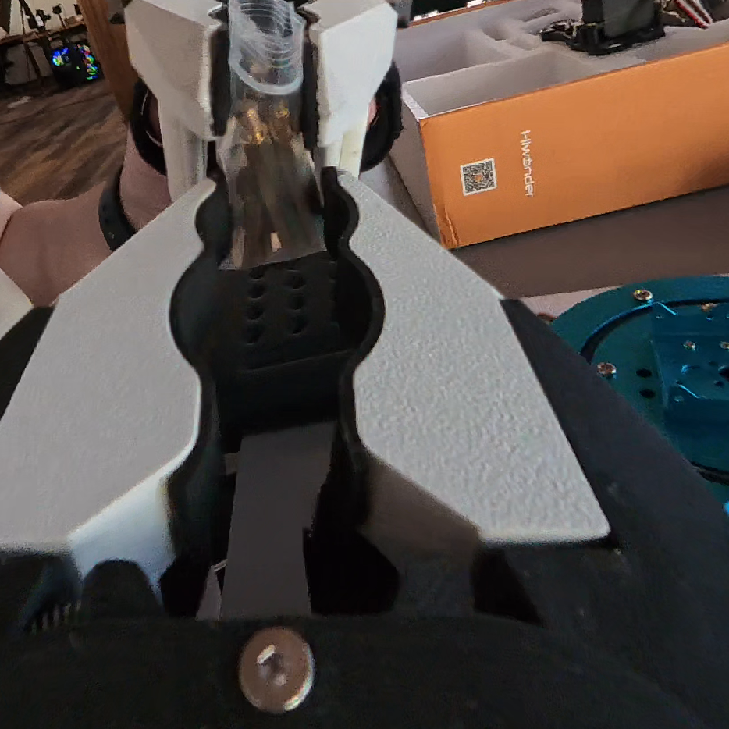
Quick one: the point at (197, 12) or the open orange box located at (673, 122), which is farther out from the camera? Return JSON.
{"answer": "open orange box located at (673, 122)"}

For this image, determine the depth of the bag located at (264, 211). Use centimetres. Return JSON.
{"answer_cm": 12.3}

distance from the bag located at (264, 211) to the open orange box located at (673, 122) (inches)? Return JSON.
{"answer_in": 12.4}

